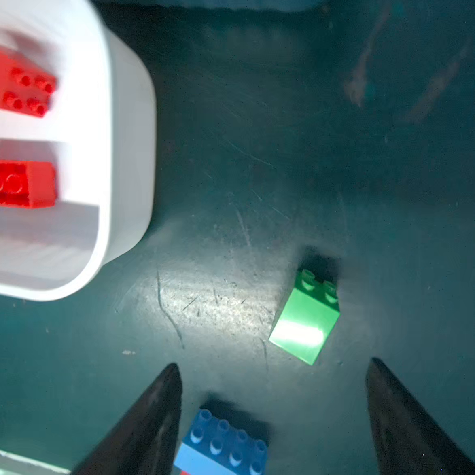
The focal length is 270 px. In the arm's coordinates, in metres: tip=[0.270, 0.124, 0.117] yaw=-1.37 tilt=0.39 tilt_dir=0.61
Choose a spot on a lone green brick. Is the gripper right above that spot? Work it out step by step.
Lone green brick: pixel (306, 321)
Spot straight below the gripper: (288, 277)
Gap right in the image: about 0.013 m
Gap up in the image: about -0.016 m
Image right, in the arm's axes = (cos(yaw), sin(yaw)) = (cos(-1.37), sin(-1.37)) = (0.199, -0.980)
Image up, in the arm's axes = (-sin(yaw), cos(yaw)) = (0.980, 0.199)
Move = gap right * image right + gap up * image up = 0.013 * (0.199, -0.980) + (-0.016) * (0.980, 0.199) = (-0.013, -0.016) m
Target = tip + move = (0.270, 0.124) + (-0.013, -0.016) = (0.257, 0.108) m
Distance to move = sqrt((-0.013)^2 + (-0.016)^2) = 0.021 m
Lined up (within 0.02 m)? 0.021 >= 0.02, so no
